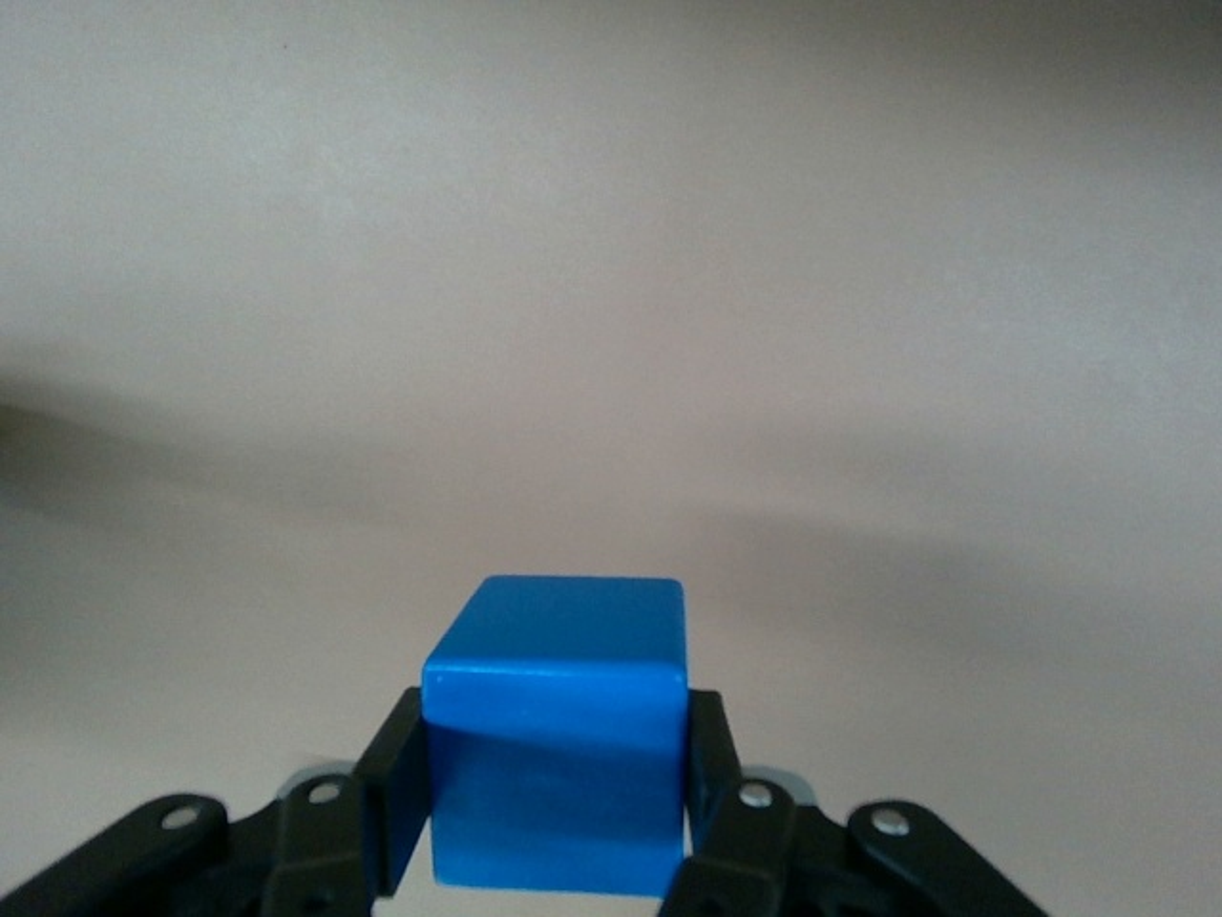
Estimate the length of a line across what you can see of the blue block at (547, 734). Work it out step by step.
Real span ≈ 4.8 cm
Opposite edges: (425, 732), (687, 738)
Apparent span = √((687 - 425)² + (738 - 732)²) = 262 px
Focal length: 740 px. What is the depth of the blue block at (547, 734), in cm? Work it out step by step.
Depth = focal length · real span / apparent span = 740 · 4.8 / 262 = 13.6 cm
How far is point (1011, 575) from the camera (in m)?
0.464
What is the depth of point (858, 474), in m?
0.453
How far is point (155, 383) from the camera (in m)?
0.462
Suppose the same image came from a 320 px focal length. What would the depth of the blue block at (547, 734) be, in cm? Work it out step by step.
Depth = focal length · real span / apparent span = 320 · 4.8 / 262 = 5.9 cm
